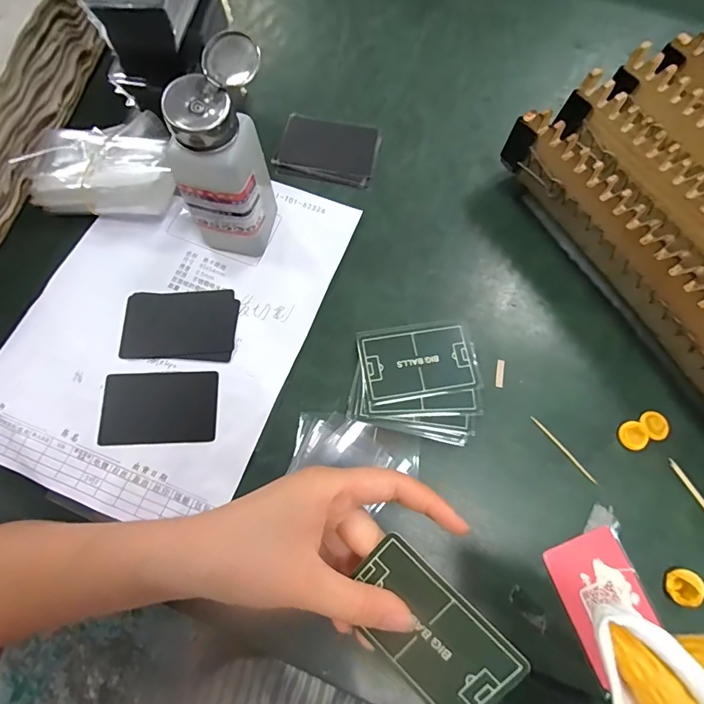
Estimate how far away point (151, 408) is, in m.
0.31
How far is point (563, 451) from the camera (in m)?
0.31
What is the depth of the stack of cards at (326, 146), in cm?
39.3
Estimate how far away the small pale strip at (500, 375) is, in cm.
32.9
